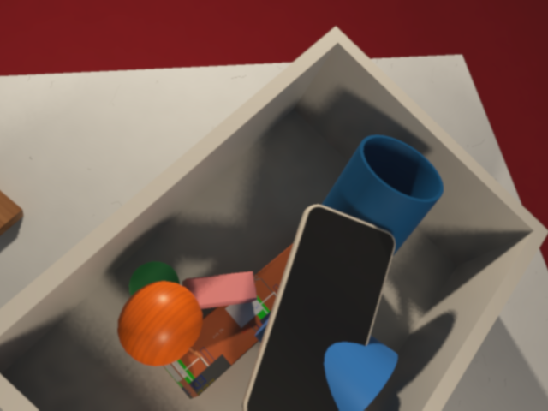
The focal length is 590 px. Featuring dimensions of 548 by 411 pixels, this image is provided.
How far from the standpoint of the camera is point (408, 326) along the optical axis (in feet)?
1.86

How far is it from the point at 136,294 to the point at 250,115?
0.515ft

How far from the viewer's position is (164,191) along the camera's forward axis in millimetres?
414

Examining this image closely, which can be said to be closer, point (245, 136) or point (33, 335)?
point (33, 335)

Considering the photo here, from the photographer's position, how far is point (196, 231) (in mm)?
535

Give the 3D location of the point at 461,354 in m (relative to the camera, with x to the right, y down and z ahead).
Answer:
(0.141, 0.112, 0.440)

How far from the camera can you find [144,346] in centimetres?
40.0

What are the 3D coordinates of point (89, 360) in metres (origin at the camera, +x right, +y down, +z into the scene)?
(-0.143, 0.120, 0.472)

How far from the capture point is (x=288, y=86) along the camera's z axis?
483 mm

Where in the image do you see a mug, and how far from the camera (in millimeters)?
(379, 198), 446 millimeters

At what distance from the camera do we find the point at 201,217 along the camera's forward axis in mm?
542

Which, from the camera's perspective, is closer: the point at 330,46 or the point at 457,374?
the point at 457,374

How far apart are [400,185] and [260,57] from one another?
1325 mm

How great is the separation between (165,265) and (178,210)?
6.0cm

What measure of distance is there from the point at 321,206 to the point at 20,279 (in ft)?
0.80

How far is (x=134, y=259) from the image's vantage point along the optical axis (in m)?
0.51

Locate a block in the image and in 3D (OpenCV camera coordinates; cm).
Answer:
[222,289], at (-4.0, 6.6, 46.5)

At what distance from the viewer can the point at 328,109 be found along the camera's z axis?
57.7 cm

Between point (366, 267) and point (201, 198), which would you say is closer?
point (366, 267)
